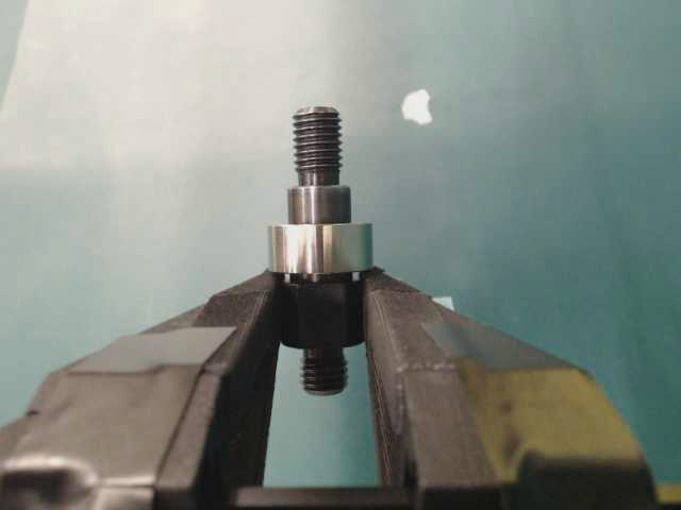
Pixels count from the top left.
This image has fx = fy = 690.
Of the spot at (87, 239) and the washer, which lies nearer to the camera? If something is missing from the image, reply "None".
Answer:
The washer.
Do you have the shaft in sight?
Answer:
Yes.
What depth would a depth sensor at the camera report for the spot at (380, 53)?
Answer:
29.7 cm.
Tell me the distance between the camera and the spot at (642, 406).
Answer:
22.1 cm.
